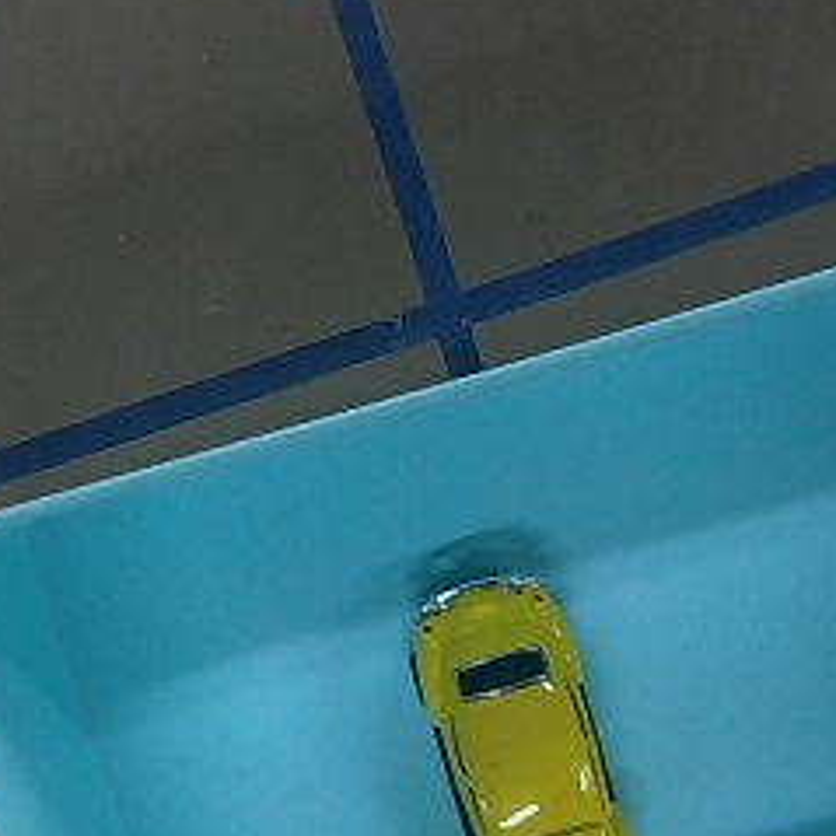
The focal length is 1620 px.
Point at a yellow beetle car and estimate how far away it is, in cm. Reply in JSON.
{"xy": [491, 648], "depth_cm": 45.6}
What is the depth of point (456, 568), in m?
0.48
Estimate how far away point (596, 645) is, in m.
0.48
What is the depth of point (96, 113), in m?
0.47
